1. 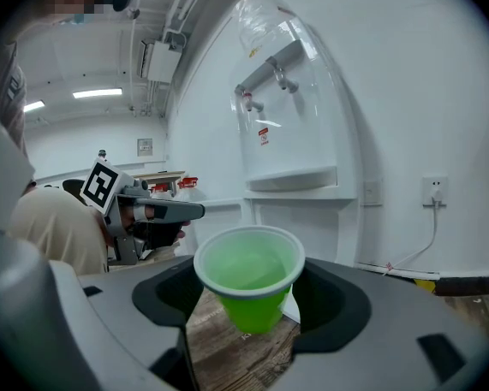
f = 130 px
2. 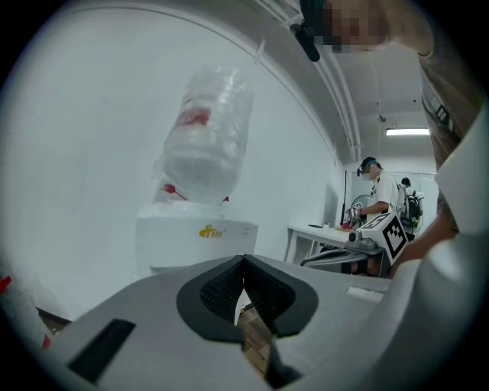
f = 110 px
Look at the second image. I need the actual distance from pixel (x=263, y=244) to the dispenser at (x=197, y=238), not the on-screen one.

About 690 millimetres apart.

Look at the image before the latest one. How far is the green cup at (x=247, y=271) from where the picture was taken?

Roughly 96 millimetres from the viewpoint.

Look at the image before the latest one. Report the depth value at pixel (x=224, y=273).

Around 89 millimetres.

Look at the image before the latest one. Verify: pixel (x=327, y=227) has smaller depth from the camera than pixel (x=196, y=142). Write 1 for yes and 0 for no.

1

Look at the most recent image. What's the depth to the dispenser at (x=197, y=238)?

Around 223 millimetres.

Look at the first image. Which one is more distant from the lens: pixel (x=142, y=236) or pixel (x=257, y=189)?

Pixel (x=257, y=189) is further away.

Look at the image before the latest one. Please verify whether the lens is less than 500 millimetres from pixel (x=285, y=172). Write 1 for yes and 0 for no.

1

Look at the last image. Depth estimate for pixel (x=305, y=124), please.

1225 millimetres, roughly.

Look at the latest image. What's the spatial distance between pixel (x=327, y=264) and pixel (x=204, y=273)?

I get 177 millimetres.

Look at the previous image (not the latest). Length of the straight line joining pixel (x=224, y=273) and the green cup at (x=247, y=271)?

~20 millimetres

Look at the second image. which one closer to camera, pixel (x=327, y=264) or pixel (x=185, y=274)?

Pixel (x=185, y=274) is in front.

